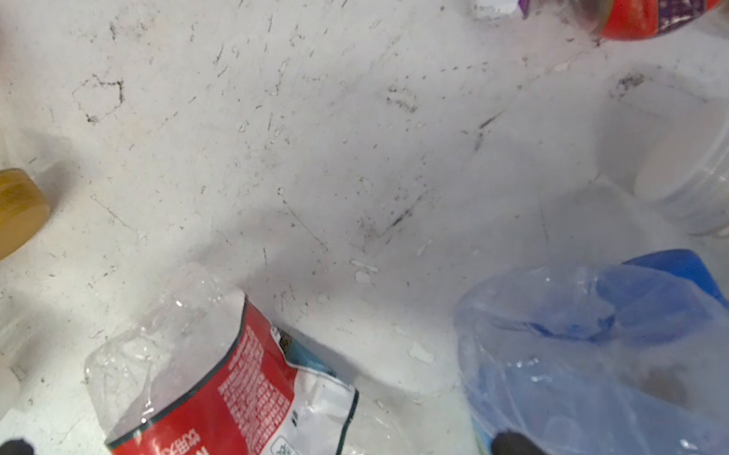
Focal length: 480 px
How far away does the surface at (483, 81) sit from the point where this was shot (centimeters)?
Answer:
21.0 cm
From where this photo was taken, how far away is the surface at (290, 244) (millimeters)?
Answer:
203 mm
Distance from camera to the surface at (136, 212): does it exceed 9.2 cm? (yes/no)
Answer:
Yes
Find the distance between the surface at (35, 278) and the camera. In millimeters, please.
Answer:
194 mm
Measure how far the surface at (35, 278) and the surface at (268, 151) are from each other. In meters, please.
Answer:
0.120 m
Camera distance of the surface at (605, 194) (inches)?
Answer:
8.4 in
